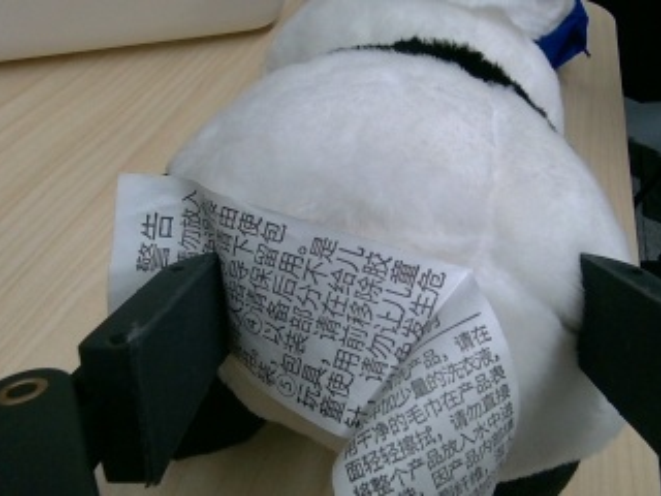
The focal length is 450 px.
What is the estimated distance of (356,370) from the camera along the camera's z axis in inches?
3.13

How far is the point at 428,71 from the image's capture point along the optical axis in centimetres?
9.3

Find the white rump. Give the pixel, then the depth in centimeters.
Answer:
(405, 135), 9.0 centimeters

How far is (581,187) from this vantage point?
0.09 metres

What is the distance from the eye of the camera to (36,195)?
22.3cm

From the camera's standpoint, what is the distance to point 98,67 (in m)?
0.28

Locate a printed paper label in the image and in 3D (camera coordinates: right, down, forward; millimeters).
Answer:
[333, 298], at (1, 9, 79)

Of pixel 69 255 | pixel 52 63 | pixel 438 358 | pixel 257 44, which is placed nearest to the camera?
pixel 438 358

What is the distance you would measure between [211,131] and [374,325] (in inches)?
2.17

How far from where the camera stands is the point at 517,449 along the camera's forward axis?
3.48 inches

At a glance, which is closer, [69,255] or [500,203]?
[500,203]

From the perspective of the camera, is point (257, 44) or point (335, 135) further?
point (257, 44)

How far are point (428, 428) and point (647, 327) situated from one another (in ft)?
0.13

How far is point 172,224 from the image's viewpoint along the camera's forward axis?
0.10 meters

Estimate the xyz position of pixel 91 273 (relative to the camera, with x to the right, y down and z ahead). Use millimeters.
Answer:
(-105, 11, 204)

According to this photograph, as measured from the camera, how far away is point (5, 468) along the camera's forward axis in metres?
0.05

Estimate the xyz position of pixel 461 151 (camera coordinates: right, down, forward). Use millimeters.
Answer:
(26, -19, 87)

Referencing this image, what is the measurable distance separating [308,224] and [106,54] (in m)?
0.27

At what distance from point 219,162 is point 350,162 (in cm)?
2.6
